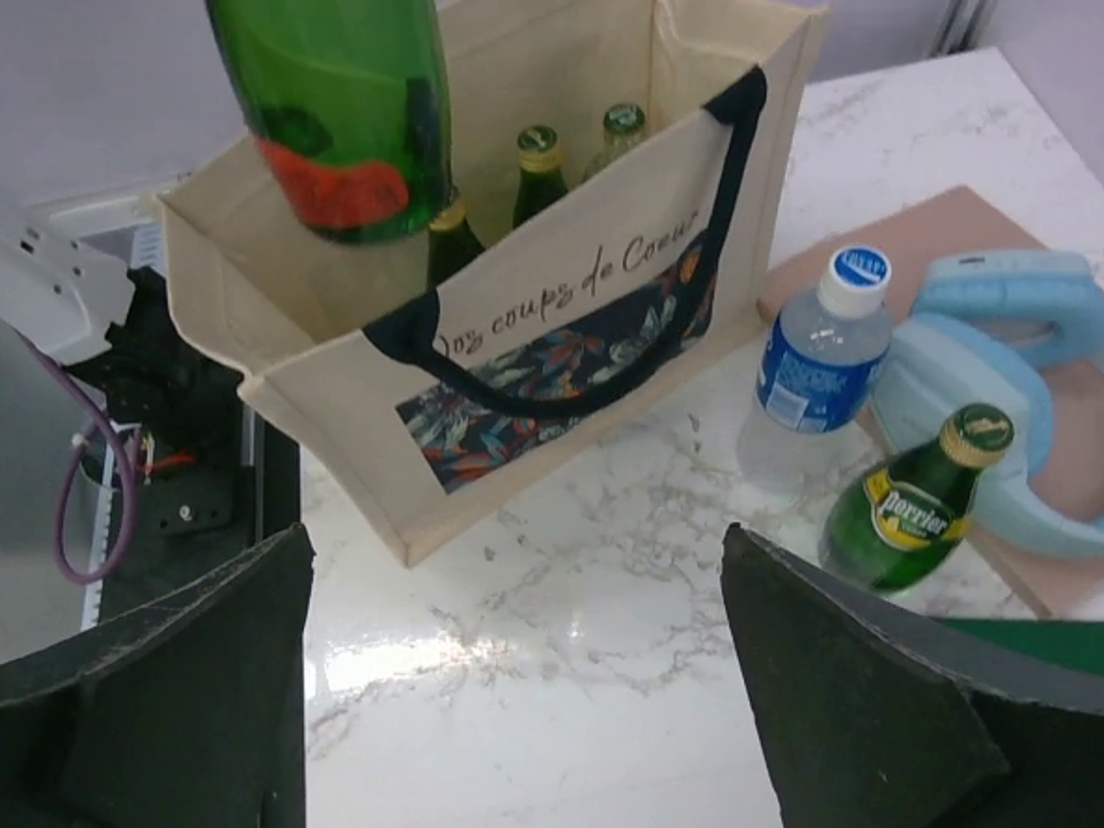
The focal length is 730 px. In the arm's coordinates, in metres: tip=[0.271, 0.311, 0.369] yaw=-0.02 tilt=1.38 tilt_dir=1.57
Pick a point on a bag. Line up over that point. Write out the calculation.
Bag: pixel (418, 392)
Where the gripper would land: (572, 757)
Gap right in the image ≈ -0.075 m
Gap up in the image ≈ 0.176 m
Image right, in the arm's axes = (cos(yaw), sin(yaw)) = (cos(-0.02), sin(-0.02)) = (1.000, -0.020)
Image up, in the arm's axes = (-sin(yaw), cos(yaw)) = (0.020, 1.000)
Move = gap right * image right + gap up * image up = -0.075 * (1.000, -0.020) + 0.176 * (0.020, 1.000) = (-0.071, 0.177) m
Goal = tip + move = (0.271, 0.311) + (-0.071, 0.177) = (0.200, 0.488) m
Length of the move = sqrt((-0.071)^2 + 0.177^2) = 0.191 m
Lined up to begin with (within 0.02 m)? 0.191 >= 0.02, so no
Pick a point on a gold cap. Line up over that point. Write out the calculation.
Gold cap: pixel (538, 140)
Where the gripper would land: (572, 757)
Gap right in the image ≈ -0.002 m
Gap up in the image ≈ 0.327 m
Image right, in the arm's axes = (cos(yaw), sin(yaw)) = (cos(-0.02), sin(-0.02)) = (1.000, -0.020)
Image up, in the arm's axes = (-sin(yaw), cos(yaw)) = (0.020, 1.000)
Move = gap right * image right + gap up * image up = -0.002 * (1.000, -0.020) + 0.327 * (0.020, 1.000) = (0.005, 0.327) m
Goal = tip + move = (0.271, 0.311) + (0.005, 0.327) = (0.276, 0.638) m
Length of the move = sqrt(0.005^2 + 0.327^2) = 0.327 m
Lined up to begin with (within 0.02 m)? 0.327 >= 0.02, so no
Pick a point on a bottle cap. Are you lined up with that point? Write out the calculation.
Bottle cap: pixel (853, 288)
Where the gripper would land: (572, 757)
Gap right in the image ≈ 0.148 m
Gap up in the image ≈ 0.181 m
Image right, in the arm's axes = (cos(yaw), sin(yaw)) = (cos(-0.02), sin(-0.02)) = (1.000, -0.020)
Image up, in the arm's axes = (-sin(yaw), cos(yaw)) = (0.020, 1.000)
Move = gap right * image right + gap up * image up = 0.148 * (1.000, -0.020) + 0.181 * (0.020, 1.000) = (0.152, 0.178) m
Goal = tip + move = (0.271, 0.311) + (0.152, 0.178) = (0.423, 0.489) m
Length of the move = sqrt(0.152^2 + 0.178^2) = 0.234 m
Lined up (within 0.02 m)? 0.234 >= 0.02, so no
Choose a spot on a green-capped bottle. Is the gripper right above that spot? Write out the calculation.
Green-capped bottle: pixel (897, 521)
Where the gripper would land: (572, 757)
Gap right in the image ≈ 0.182 m
Gap up in the image ≈ 0.100 m
Image right, in the arm's axes = (cos(yaw), sin(yaw)) = (cos(-0.02), sin(-0.02)) = (1.000, -0.020)
Image up, in the arm's axes = (-sin(yaw), cos(yaw)) = (0.020, 1.000)
Move = gap right * image right + gap up * image up = 0.182 * (1.000, -0.020) + 0.100 * (0.020, 1.000) = (0.184, 0.096) m
Goal = tip + move = (0.271, 0.311) + (0.184, 0.096) = (0.455, 0.407) m
Length of the move = sqrt(0.184^2 + 0.096^2) = 0.208 m
Lined up (within 0.02 m)? 0.208 >= 0.02, so no
